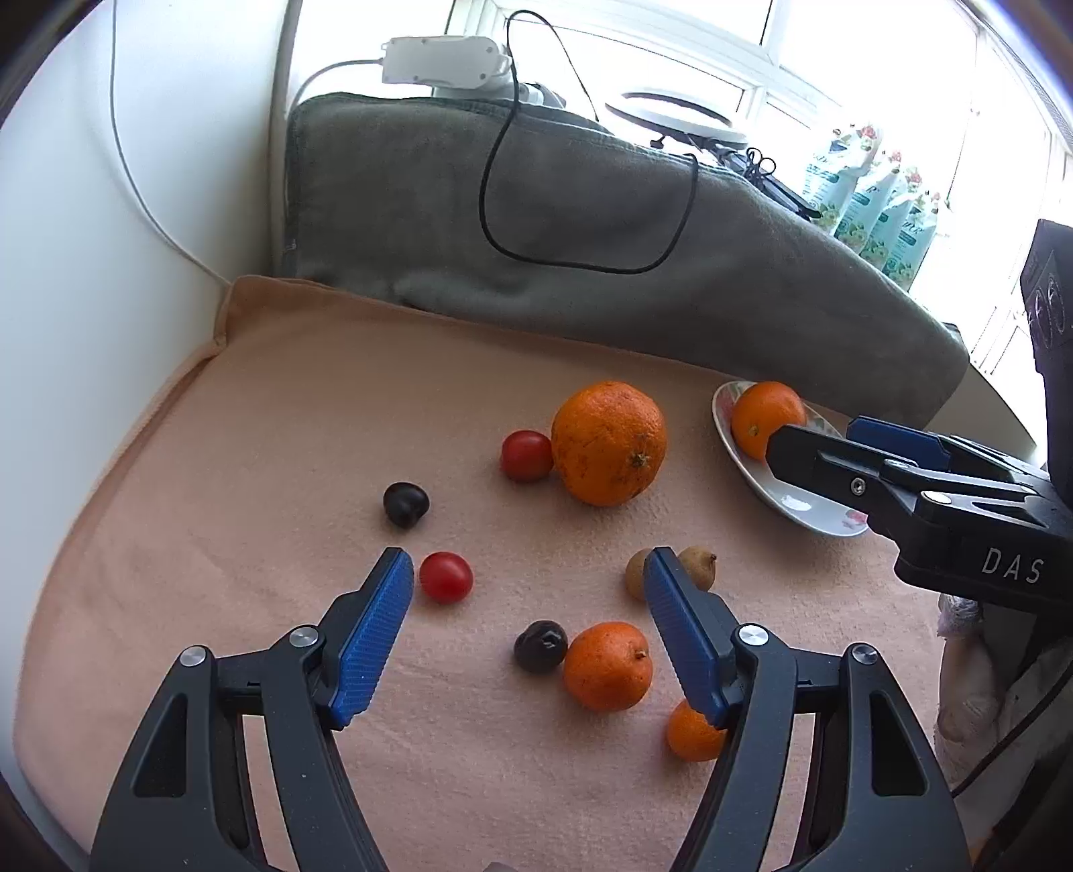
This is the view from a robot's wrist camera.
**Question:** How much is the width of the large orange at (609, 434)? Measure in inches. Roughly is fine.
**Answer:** about 3 in

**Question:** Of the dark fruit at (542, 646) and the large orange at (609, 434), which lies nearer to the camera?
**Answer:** the dark fruit

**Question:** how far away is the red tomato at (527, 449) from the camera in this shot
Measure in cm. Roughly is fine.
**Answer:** about 24 cm

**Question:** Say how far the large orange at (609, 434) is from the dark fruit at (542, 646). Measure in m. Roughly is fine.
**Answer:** about 0.11 m

